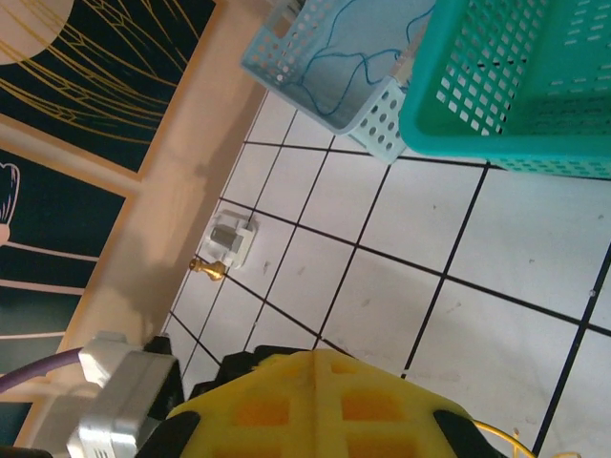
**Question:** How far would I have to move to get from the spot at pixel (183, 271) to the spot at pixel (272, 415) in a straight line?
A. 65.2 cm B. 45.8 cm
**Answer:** A

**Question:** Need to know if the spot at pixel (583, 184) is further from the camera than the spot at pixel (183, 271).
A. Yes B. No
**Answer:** B

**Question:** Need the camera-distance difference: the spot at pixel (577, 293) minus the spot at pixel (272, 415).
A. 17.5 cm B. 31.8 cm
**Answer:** A

